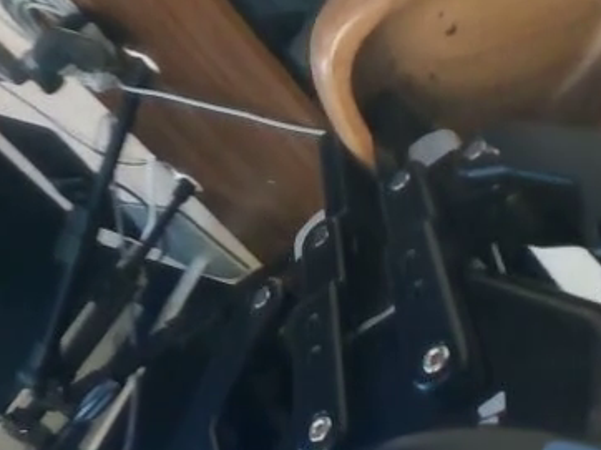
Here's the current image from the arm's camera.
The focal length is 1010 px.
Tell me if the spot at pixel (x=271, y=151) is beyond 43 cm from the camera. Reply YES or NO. YES
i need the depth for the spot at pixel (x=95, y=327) 105 cm
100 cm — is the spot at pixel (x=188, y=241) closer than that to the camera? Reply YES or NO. NO
